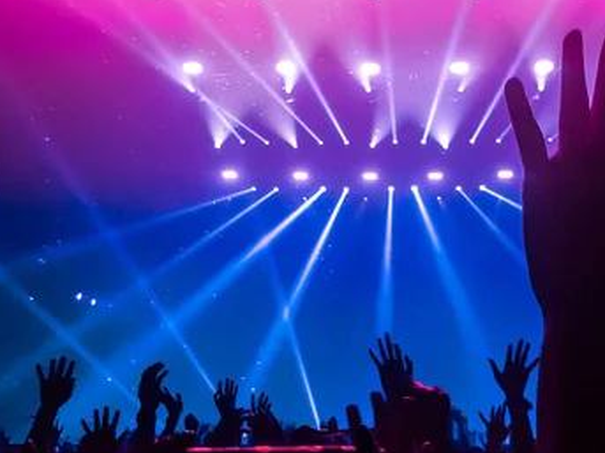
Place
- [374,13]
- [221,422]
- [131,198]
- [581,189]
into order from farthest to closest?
[131,198] → [374,13] → [221,422] → [581,189]

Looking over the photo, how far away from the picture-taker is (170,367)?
1876 centimetres

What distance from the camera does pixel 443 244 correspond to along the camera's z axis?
653 inches

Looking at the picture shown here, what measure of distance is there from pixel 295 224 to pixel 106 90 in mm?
6730

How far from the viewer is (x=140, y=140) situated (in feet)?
43.3

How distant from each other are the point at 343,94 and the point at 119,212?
24.4ft

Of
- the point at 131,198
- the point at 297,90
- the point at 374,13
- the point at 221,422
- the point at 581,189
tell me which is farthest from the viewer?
the point at 131,198

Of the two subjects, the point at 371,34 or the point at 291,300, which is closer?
the point at 371,34

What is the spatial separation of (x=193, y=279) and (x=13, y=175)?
17.7 ft

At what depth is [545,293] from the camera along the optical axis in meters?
1.02

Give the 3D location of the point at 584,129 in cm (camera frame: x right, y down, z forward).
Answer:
(47, -16, 105)

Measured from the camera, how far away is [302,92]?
11.3m

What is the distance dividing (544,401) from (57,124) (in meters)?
12.4

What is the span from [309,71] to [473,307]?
350 inches

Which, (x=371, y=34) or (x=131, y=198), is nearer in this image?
(x=371, y=34)

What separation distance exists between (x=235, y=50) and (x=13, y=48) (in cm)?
311

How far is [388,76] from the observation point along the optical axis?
1072cm

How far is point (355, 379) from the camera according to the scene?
56.2ft

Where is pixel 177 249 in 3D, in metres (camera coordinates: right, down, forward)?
(-3.20, 0.60, 17.40)

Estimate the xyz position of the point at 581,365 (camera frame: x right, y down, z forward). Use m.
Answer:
(0.41, 0.20, 0.92)

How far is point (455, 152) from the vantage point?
13.3 metres

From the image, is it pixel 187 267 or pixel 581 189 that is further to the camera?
pixel 187 267

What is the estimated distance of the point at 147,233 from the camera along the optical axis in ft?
56.1
